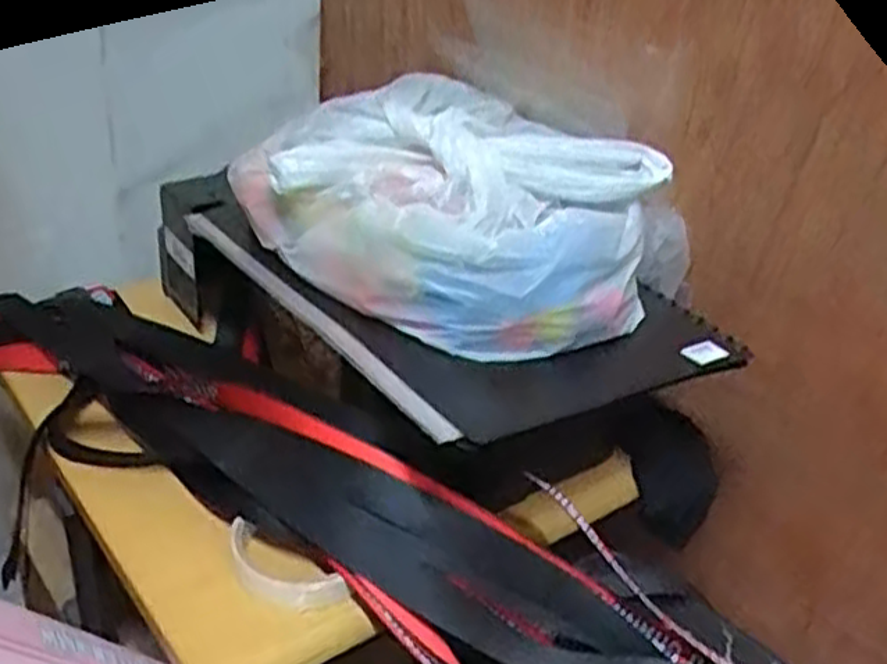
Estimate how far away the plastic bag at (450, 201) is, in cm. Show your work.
Edge pixels: (228, 170), (644, 311)
Physical size ≈ 30.0 cm
Size in the image = √((644 − 228)² + (311 − 170)²) = 439 px
Focal length ≈ 930 px
Depth = focal length × physical size ÷ size in the image = 930 × 30.0 ÷ 439 = 63.6 cm
